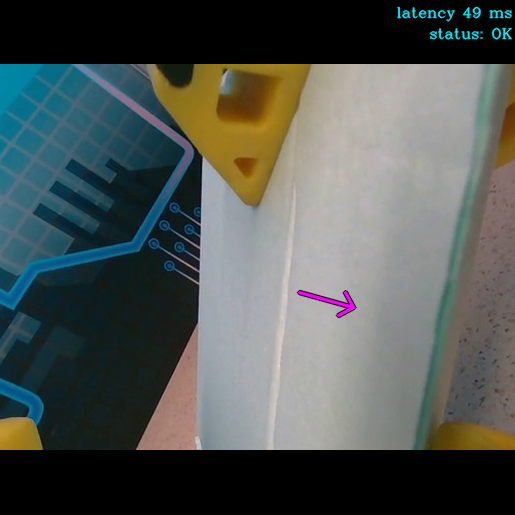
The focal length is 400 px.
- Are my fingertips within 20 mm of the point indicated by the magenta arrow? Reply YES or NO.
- NO.
